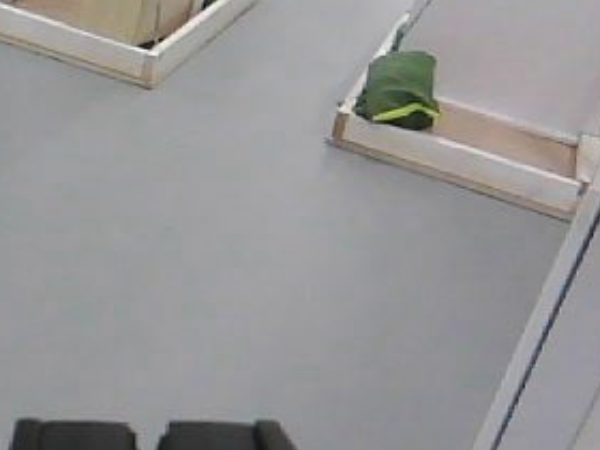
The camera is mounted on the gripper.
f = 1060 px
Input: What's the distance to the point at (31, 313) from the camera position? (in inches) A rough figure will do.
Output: 71in
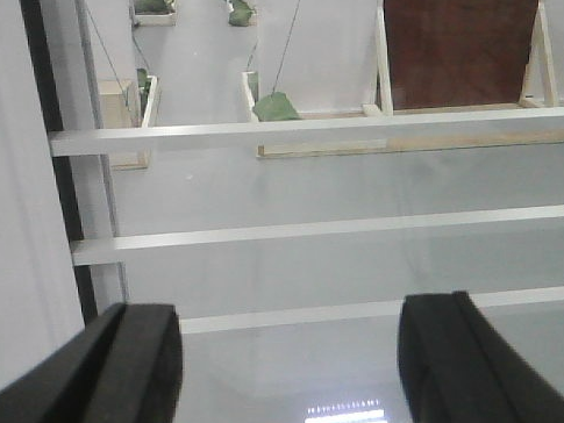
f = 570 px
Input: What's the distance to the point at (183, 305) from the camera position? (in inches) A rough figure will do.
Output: 14in
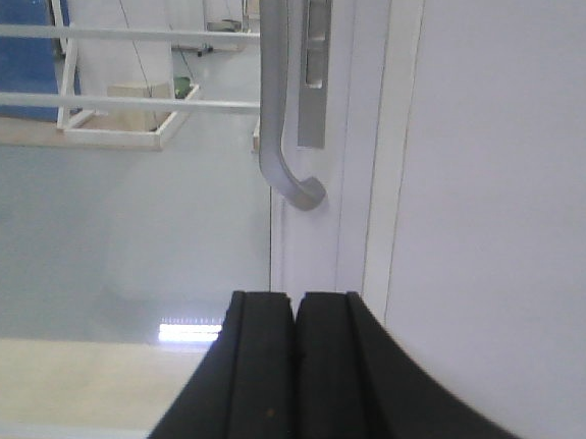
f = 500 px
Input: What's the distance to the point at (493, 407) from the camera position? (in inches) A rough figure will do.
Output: 26in
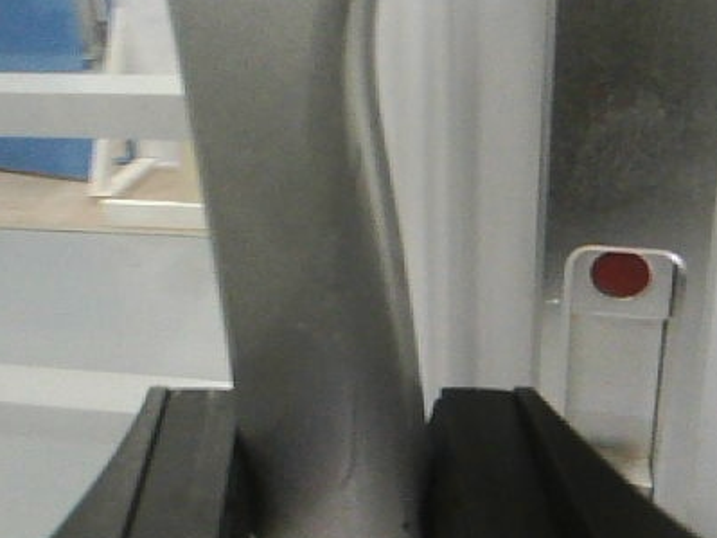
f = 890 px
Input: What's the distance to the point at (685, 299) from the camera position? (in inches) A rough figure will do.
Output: 8in
